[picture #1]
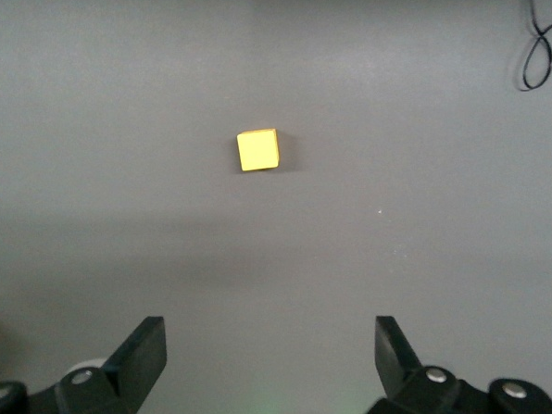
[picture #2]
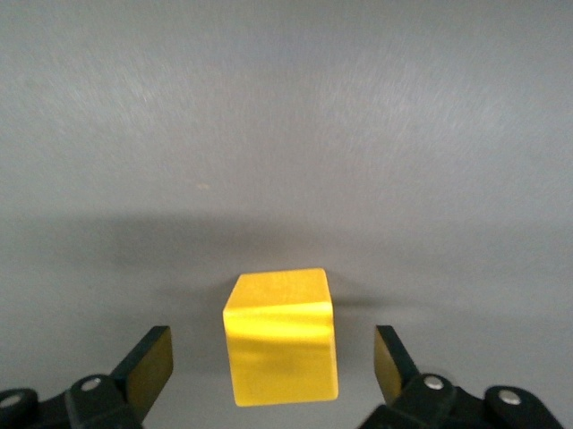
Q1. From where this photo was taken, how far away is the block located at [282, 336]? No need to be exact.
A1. 15 cm.

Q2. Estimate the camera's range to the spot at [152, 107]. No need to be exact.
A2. 19 cm.

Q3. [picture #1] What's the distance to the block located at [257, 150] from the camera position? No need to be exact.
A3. 49 cm.

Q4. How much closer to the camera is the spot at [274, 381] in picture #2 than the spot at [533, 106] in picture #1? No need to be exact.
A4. 36 cm.

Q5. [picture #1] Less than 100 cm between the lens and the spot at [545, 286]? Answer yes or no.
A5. Yes.

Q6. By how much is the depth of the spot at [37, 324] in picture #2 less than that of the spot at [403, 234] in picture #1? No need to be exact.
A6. 36 cm.

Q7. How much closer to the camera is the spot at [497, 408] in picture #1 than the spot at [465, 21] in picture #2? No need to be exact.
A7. 9 cm.

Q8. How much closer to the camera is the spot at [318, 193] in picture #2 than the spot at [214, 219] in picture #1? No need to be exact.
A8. 37 cm.

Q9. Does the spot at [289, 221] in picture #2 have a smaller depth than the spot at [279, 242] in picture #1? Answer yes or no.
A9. Yes.

